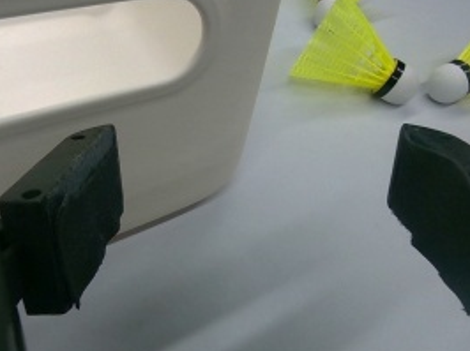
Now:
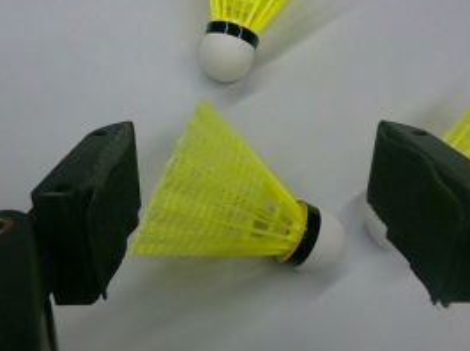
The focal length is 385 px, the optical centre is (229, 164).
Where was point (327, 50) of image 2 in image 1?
[383, 30]
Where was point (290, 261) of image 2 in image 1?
[388, 84]
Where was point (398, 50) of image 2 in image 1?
[426, 35]
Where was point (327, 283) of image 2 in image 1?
[407, 117]
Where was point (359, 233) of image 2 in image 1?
[422, 100]
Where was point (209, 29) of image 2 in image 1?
out of view
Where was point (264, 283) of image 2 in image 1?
[367, 112]
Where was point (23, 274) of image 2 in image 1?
on the gripper
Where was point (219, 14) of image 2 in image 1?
out of view
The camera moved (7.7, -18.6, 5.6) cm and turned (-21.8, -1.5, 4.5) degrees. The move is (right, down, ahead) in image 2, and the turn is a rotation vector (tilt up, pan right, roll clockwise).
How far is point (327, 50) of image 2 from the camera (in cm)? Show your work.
Match in image 1: (383, 30)
Lens distortion: small
Without the rotation = (383, 30) rotated by (21.8, 1.5, -4.5) degrees = (416, -191)
Disparity in y = -191 - 50 = -241 px
Pixels from centre = -191 - 164 = -355 px
Depth = (focal length * move down - pixels from centre * move ahead) / disparity = (385 * (-18.6) - (-355) * 5.6) / (-241) = (-7161 - (-1988)) / (-241) = -5173 / (-241) = 21.5 cm
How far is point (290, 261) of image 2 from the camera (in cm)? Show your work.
Match in image 1: (388, 84)
Lens distortion: small
Without the rotation = (388, 84) rotated by (21.8, 1.5, -4.5) degrees = (416, -110)
Disparity in y = -110 - 261 = -371 px
Pixels from centre = -110 - 164 = -274 px
Depth = (focal length * move down - pixels from centre * move ahead) / disparity = (385 * (-18.6) - (-274) * 5.6) / (-371) = (-7161 - (-1534.4)) / (-371) = -5626.6 / (-371) = 15.2 cm
